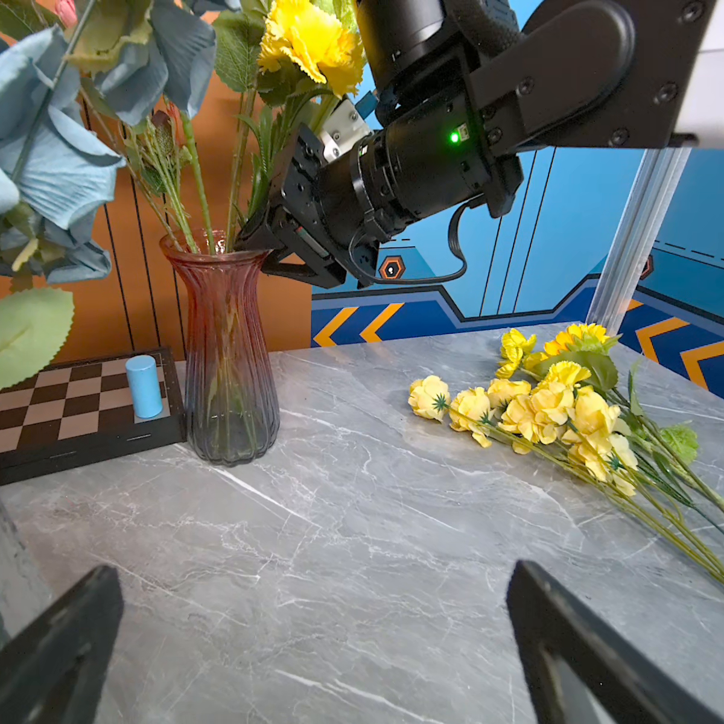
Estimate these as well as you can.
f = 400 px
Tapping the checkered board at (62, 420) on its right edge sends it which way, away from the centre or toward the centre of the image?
away from the centre
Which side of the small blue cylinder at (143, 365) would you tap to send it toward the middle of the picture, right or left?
left
